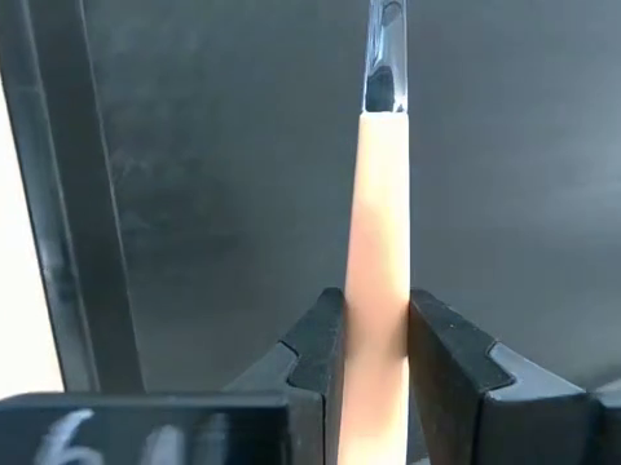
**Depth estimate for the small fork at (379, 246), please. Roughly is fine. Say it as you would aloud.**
Nine centimetres.

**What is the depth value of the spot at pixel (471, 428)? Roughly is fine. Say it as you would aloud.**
Six centimetres.

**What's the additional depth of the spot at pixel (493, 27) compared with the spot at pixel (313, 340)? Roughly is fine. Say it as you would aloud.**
Thirteen centimetres.

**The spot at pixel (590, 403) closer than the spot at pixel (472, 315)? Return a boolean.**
True

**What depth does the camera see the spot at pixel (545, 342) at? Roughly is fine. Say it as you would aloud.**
Twenty-four centimetres.

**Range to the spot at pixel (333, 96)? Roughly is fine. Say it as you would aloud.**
Eighteen centimetres.

